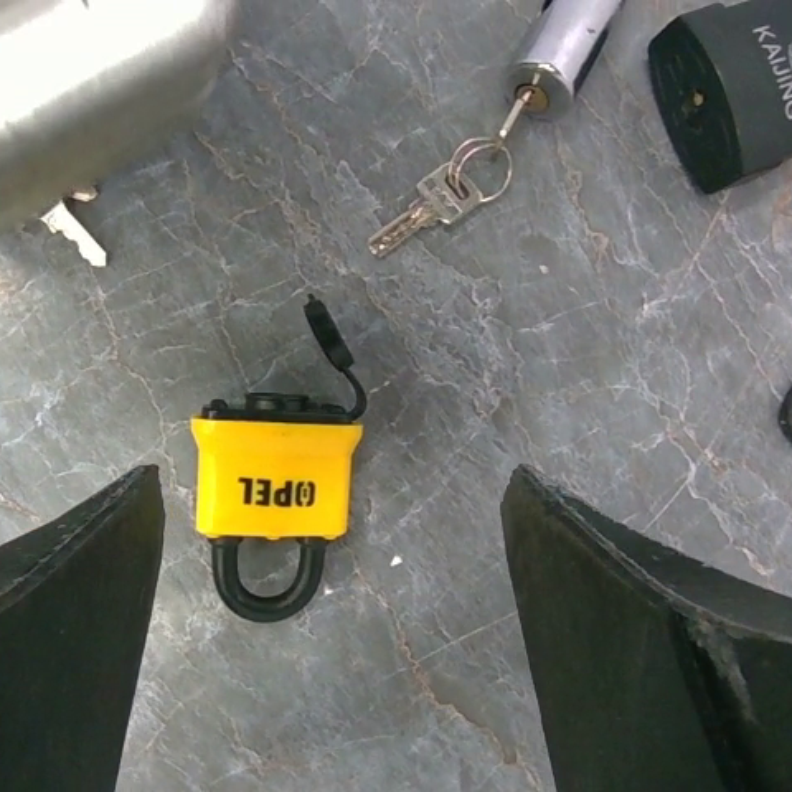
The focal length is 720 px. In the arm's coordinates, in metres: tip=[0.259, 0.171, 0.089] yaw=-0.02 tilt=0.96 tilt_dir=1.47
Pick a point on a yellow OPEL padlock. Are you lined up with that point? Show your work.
Yellow OPEL padlock: at (274, 441)
Where the gripper would land if lowered vertically: (313, 470)
Error right in the picture ≈ -0.011 m
Error up in the picture ≈ 0.009 m
Picture right, in the arm's axes = (cos(yaw), sin(yaw)) = (cos(-0.02), sin(-0.02)) = (1.000, -0.020)
Picture up, in the arm's axes = (-sin(yaw), cos(yaw)) = (0.020, 1.000)
Move = error right * picture right + error up * picture up = -0.011 * (1.000, -0.020) + 0.009 * (0.020, 1.000) = (-0.011, 0.009) m
Target = tip + move = (0.259, 0.171) + (-0.011, 0.009) = (0.248, 0.180) m
Distance to move = sqrt((-0.011)^2 + 0.009^2) = 0.014 m
Lined up (within 0.02 m)? 0.014 < 0.02, so yes
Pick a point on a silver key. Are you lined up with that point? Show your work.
Silver key: at (444, 205)
Where the gripper would land if lowered vertically: (313, 470)
Error right in the picture ≈ 0.045 m
Error up in the picture ≈ 0.087 m
Picture right, in the arm's axes = (cos(yaw), sin(yaw)) = (cos(-0.02), sin(-0.02)) = (1.000, -0.020)
Picture up, in the arm's axes = (-sin(yaw), cos(yaw)) = (0.020, 1.000)
Move = error right * picture right + error up * picture up = 0.045 * (1.000, -0.020) + 0.087 * (0.020, 1.000) = (0.047, 0.086) m
Target = tip + move = (0.259, 0.171) + (0.047, 0.086) = (0.306, 0.257) m
Distance to move = sqrt(0.047^2 + 0.086^2) = 0.098 m
Lined up (within 0.02 m)? 0.098 >= 0.02, so no
